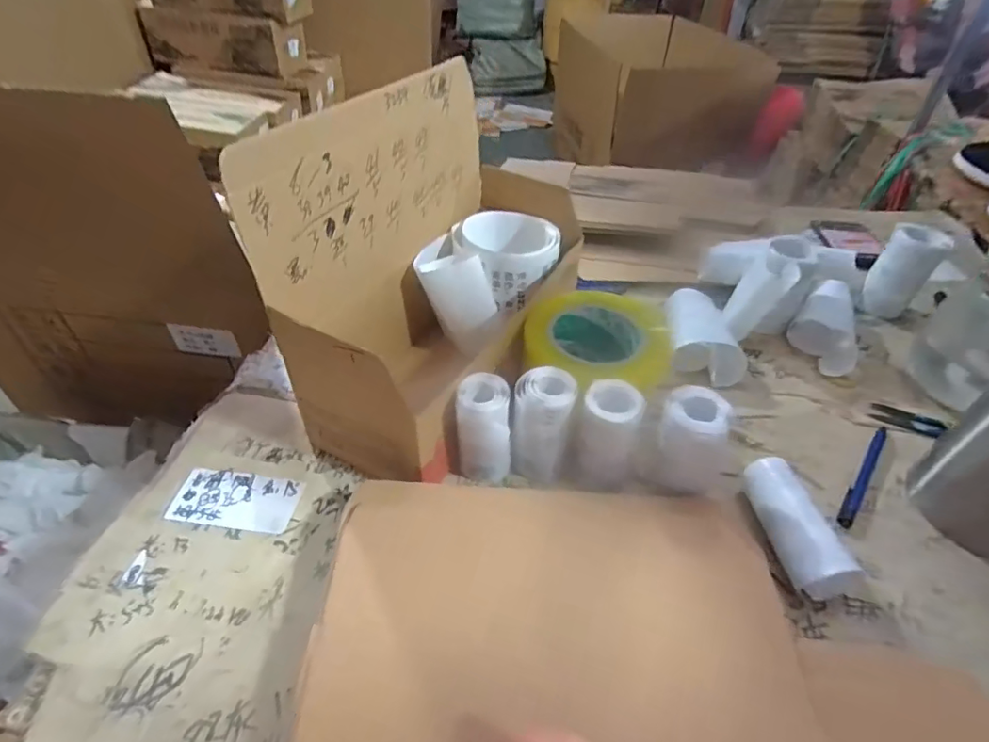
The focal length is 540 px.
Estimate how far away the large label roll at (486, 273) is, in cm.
55.3
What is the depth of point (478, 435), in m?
0.41
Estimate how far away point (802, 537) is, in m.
0.39
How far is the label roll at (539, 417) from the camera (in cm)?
43.2
